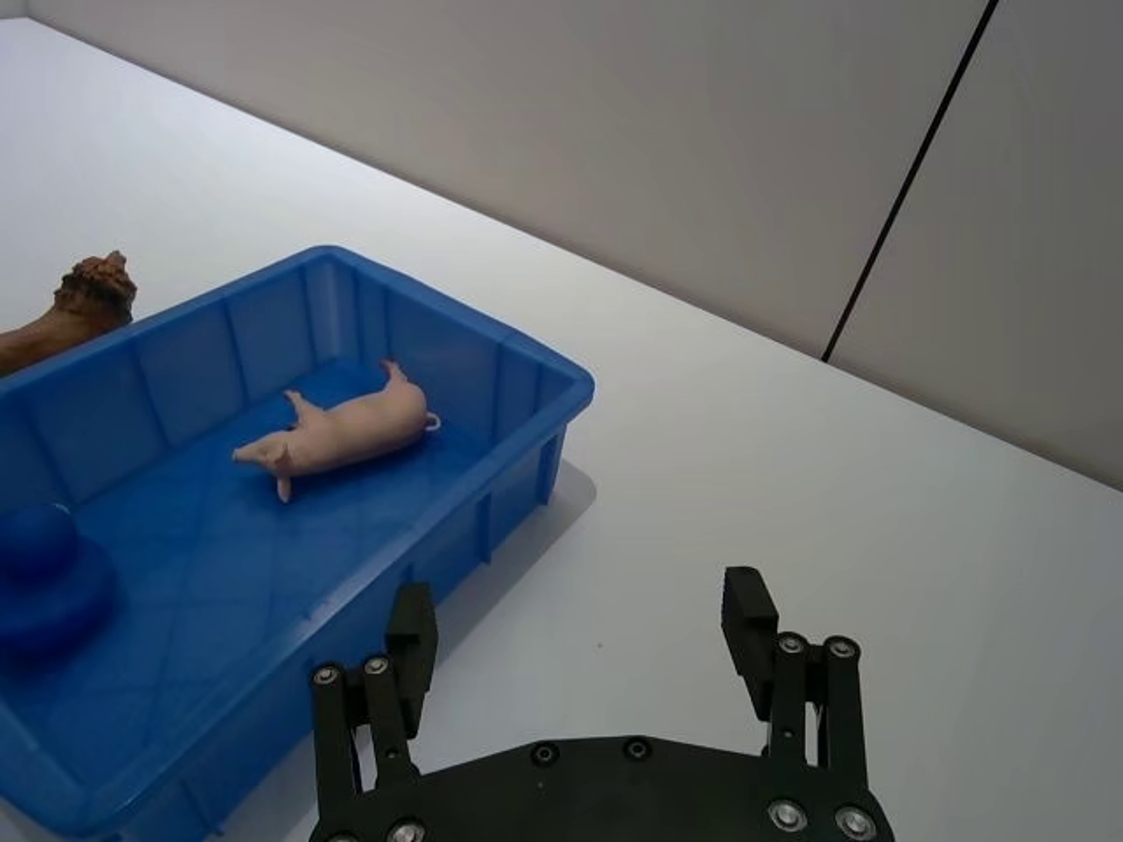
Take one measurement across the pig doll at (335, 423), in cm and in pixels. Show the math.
Actual span ≈ 8.5 cm
Edge pixels: (254, 462), (414, 386)
Span in pixels = sqrt((414 - 254)^2 + (462 - 386)^2) = 177 px
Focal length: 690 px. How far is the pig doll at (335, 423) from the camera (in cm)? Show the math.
Distance = focal length * actual span / span in pixels = 690 * 8.5 / 177 = 33.1 cm
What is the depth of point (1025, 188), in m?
0.372
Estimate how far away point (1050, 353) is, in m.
0.404
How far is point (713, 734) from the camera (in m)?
0.271
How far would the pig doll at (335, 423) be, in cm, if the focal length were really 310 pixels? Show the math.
Distance = focal length * actual span / span in pixels = 310 * 8.5 / 177 = 14.9 cm
